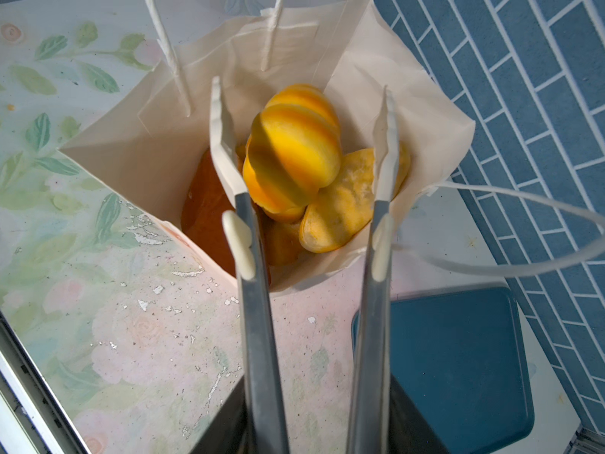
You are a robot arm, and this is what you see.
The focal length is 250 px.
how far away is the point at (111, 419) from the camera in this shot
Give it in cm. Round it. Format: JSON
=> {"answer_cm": 32}
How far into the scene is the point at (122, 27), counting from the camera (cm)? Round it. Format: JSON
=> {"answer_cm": 40}
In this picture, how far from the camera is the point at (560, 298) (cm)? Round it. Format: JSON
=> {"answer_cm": 47}
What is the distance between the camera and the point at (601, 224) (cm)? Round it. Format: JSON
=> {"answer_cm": 38}
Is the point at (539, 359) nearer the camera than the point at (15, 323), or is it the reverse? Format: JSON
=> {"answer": "point at (15, 323)"}
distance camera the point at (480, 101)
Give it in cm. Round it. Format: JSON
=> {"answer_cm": 45}
